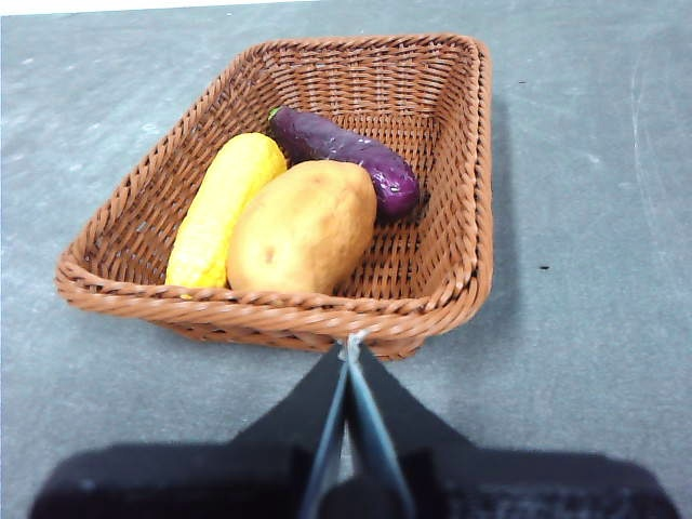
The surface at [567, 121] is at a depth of 38.8 cm.
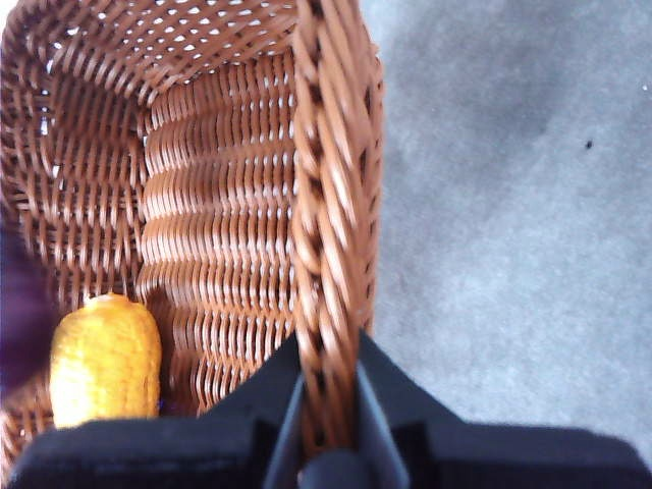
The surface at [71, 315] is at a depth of 20.8 cm.
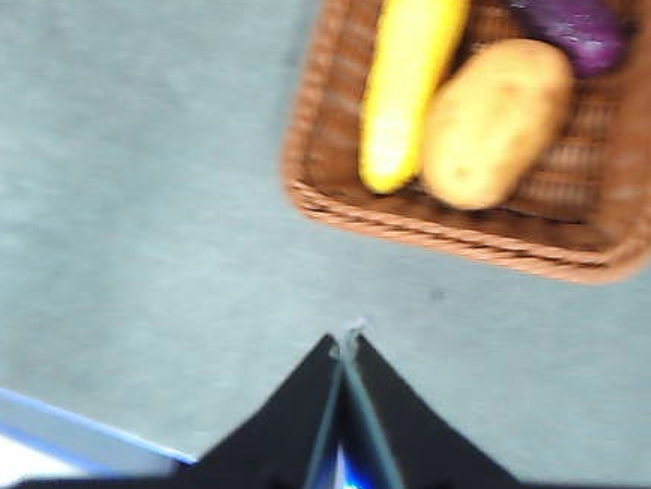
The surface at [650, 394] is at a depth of 34.4 cm.
